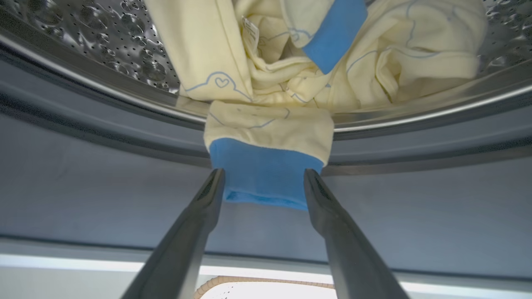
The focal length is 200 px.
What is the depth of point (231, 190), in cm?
12.7
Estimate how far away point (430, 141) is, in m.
0.117
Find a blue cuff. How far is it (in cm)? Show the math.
Pixel: (264, 170)
Endpoints: (257, 203), (267, 148)
Size in the image = √((267 - 257)² + (203 - 148)²) = 56 px
True size ≈ 3.5 cm
Depth = focal length · true size / size in the image = 200 · 3.5 / 56 = 12.5 cm
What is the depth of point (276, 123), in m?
0.142
